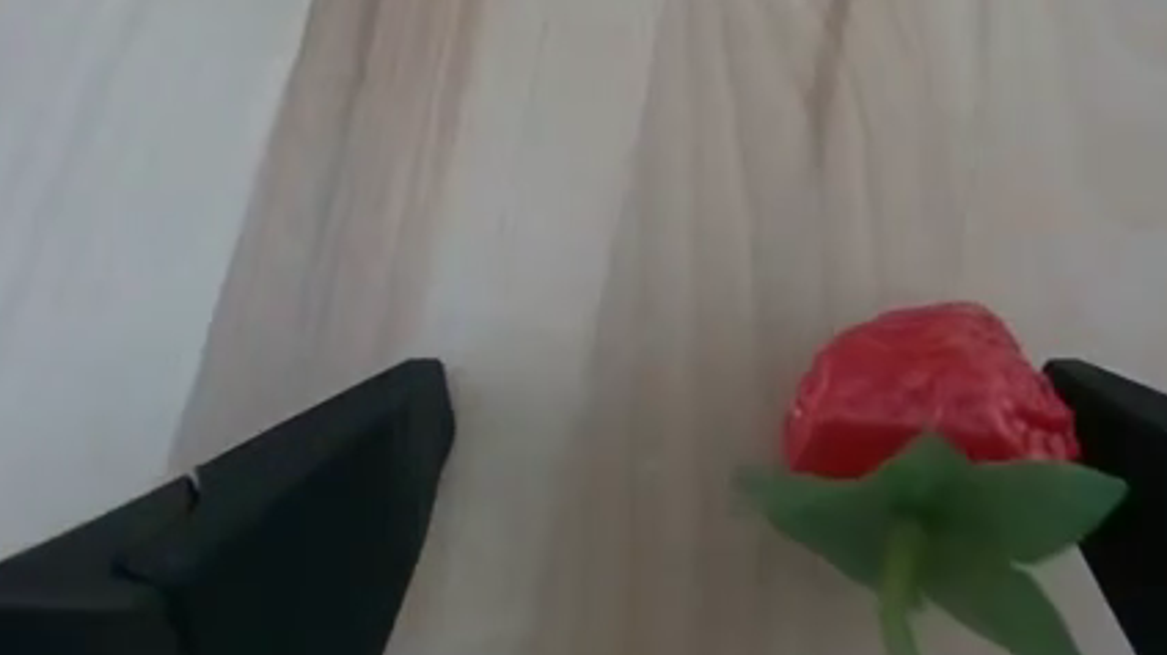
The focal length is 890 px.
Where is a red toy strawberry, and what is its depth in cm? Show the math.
Position in the image: (937, 494)
Opposite edges: (871, 584), (1072, 435)
Span in the image = sqrt((1072 - 871)^2 + (584 - 435)^2) = 250 px
Real span: about 2.6 cm
Depth = focal length * real span / span in the image = 890 * 2.6 / 250 = 9.3 cm
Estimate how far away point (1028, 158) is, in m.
0.13
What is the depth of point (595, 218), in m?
0.12
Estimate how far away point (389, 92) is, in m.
0.12
